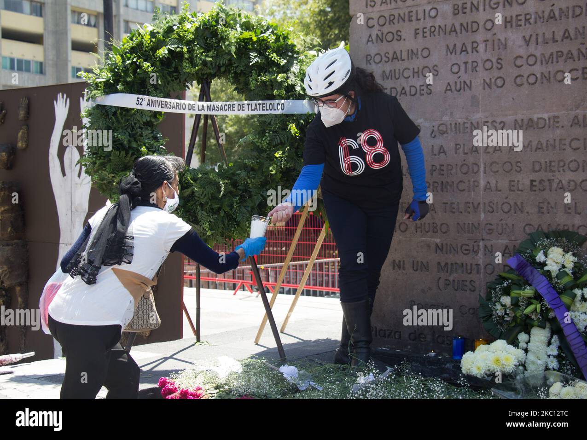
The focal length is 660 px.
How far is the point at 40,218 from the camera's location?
367 inches

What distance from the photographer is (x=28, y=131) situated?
31.0 ft

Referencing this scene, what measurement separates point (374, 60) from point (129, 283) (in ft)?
10.9

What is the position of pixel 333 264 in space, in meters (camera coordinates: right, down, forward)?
(0.85, 0.95, 13.99)

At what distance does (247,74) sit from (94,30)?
44.9 meters

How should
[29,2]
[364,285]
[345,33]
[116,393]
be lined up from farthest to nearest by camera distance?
[29,2]
[345,33]
[364,285]
[116,393]

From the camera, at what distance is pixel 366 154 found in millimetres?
4677

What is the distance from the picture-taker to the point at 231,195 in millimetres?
5589

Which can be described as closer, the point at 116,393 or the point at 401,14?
the point at 116,393

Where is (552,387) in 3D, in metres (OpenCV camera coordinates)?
(1.51, 0.97, 3.83)

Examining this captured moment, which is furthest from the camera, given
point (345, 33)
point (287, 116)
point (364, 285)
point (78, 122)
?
point (345, 33)

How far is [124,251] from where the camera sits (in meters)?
3.37

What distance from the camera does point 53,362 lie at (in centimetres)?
624

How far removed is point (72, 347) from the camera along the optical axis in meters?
3.27

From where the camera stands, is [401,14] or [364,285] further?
[401,14]

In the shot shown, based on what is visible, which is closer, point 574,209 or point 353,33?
point 574,209

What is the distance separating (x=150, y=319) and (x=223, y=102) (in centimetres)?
264

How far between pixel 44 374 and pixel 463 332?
3.53m

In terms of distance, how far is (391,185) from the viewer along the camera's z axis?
484 centimetres

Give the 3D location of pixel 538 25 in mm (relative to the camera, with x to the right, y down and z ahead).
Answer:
(1886, -1495, 5071)

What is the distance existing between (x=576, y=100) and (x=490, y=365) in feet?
7.11

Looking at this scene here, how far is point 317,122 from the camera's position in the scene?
485 cm

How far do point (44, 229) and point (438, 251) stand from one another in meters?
6.03
